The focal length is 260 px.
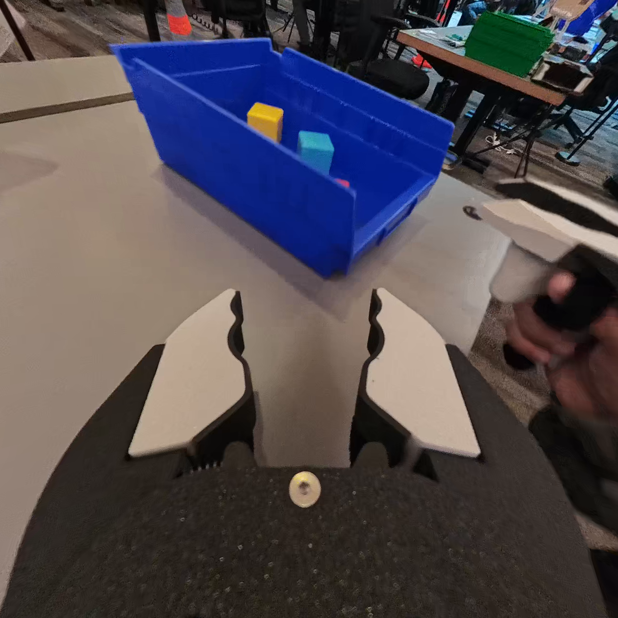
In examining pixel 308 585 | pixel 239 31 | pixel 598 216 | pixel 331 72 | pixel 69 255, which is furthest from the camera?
pixel 239 31

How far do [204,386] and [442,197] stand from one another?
443 millimetres

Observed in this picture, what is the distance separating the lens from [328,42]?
287.2 cm

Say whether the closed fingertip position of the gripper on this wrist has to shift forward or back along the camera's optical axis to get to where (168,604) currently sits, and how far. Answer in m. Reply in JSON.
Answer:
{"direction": "back", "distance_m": 0.106}

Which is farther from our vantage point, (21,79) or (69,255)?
(21,79)

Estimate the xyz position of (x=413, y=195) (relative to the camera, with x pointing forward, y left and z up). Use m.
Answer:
(0.286, -0.115, 0.125)

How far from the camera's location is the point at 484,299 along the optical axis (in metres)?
0.29

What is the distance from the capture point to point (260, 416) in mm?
181

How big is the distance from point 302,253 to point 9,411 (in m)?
0.23

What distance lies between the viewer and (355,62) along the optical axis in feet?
5.49

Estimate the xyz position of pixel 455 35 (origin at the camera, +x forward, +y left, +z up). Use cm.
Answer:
(135.9, -76.9, 143.5)

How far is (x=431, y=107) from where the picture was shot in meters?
2.04

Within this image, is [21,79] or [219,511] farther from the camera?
[21,79]

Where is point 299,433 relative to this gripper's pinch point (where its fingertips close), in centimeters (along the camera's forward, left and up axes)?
(3.6, 0.5, -9.6)

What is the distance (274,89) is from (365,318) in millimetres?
367

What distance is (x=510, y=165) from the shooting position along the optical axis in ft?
7.67

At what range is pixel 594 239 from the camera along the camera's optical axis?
0.468 ft

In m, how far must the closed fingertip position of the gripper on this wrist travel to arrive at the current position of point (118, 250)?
0.20

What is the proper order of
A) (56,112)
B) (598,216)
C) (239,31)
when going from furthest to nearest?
(239,31), (56,112), (598,216)

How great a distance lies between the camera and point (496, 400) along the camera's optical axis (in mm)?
70

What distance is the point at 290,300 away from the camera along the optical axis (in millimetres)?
242

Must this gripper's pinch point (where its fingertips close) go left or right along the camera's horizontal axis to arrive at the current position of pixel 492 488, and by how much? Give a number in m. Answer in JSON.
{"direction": "right", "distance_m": 0.039}

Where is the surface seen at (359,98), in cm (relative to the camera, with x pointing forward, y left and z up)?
(32.1, -6.2, 26.1)

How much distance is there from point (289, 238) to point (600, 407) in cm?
27.9

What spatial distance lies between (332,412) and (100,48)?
3.59 meters

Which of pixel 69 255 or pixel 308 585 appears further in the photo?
pixel 69 255

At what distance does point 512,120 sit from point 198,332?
430.9 centimetres
